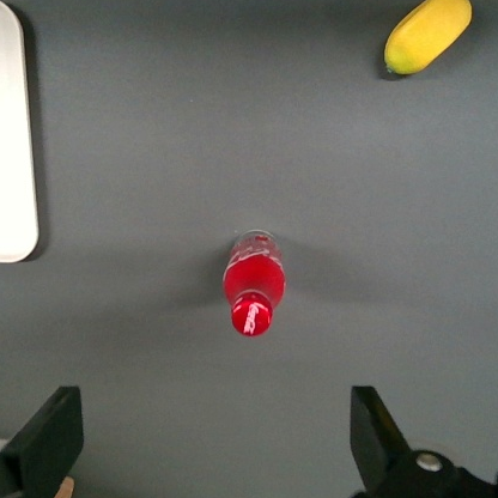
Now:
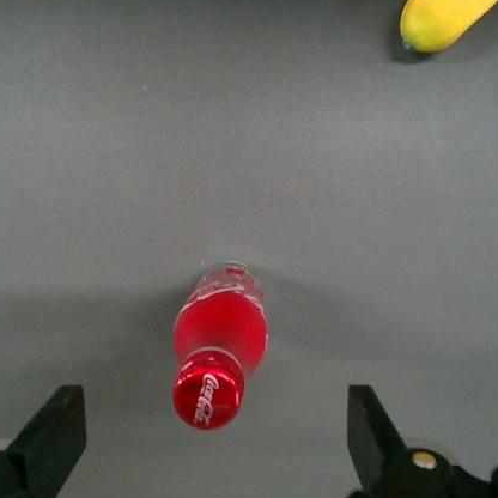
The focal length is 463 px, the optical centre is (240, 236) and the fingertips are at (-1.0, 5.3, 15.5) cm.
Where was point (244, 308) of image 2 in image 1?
[270, 266]
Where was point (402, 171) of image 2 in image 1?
[386, 163]
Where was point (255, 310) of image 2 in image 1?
[277, 267]
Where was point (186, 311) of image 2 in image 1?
[233, 268]
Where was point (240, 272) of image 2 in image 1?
[264, 239]
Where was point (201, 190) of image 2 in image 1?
[235, 177]
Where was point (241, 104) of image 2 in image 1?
[263, 112]
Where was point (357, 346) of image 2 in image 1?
[352, 292]
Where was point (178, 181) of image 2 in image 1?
[218, 170]
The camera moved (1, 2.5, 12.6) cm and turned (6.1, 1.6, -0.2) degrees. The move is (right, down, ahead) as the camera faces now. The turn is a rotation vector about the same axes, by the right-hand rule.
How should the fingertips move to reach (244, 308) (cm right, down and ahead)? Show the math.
Match in image 1: (270, 266)
Lens distortion: small, but the point shifts too little to triangulate reliably
Depth by eye ≈ 24.0 cm
Right of the camera = (x − centre x) × depth / focal length = (244 − 240) × 24.0 / 463 = 0.2 cm
Down from the camera = (y − centre y) × depth / focal length = (308 − 236) × 24.0 / 463 = 3.7 cm
Offset = (right, down, depth) − fingertips = (0.2, 3.7, 24.0) − (-1.0, 5.3, 15.5) = (1.2, -1.6, 8.5) cm
Would the fingertips close on that exact spot? no
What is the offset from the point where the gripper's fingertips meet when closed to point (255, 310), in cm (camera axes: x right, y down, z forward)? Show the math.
Match in image 1: (277, 267)
Lens distortion: small
With the camera's turn undone = (277, 267) rotated by (-6.1, -1.6, 0.2) degrees = (264, 317)
Shift in x = 264 − 255 = 9 px, too small to triangulate
Depth by eye ≈ 24.6 cm
Right of the camera = (x − centre x) × depth / focal length = (255 − 240) × 24.6 / 463 = 0.8 cm
Down from the camera = (y − centre y) × depth / focal length = (310 − 236) × 24.6 / 463 = 3.9 cm
Offset = (right, down, depth) − fingertips = (0.8, 3.9, 24.6) − (-1.0, 5.3, 15.5) = (1.8, -1.4, 9.1) cm
Would the fingertips close on that exact spot? no
